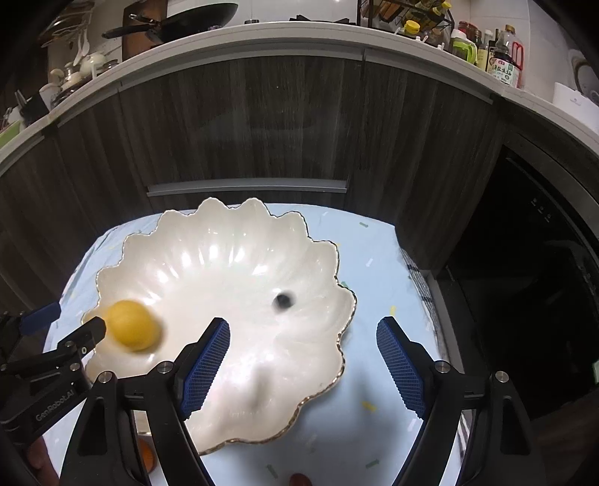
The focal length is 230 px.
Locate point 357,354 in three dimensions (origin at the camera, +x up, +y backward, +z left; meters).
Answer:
(-0.098, -0.215, -0.055)

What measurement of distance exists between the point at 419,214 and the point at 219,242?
566 mm

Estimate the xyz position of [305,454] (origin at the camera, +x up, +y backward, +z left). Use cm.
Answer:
(-17.3, -14.9, -0.2)

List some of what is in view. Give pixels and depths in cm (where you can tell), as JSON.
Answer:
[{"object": "dark appliance", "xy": [542, 280]}, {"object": "black wok", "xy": [195, 16]}, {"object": "long metal handle", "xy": [246, 185], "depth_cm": 54.9}, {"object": "pale countertop", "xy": [239, 36]}]

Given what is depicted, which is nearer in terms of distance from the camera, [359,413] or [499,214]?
[359,413]

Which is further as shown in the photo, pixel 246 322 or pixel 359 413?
pixel 246 322

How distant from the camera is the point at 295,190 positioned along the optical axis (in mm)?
561

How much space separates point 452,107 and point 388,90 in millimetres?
165

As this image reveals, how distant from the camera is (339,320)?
0.612 ft

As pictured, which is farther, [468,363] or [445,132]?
[468,363]

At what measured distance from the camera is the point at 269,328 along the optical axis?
23.2 cm

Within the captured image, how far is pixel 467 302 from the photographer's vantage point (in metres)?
0.567

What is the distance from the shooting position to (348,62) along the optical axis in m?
0.332

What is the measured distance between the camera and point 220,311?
243 millimetres

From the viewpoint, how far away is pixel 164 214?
0.259 m

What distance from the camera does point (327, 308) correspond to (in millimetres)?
209

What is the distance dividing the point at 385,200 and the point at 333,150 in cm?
20.1

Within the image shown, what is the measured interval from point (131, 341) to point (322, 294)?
0.196 m
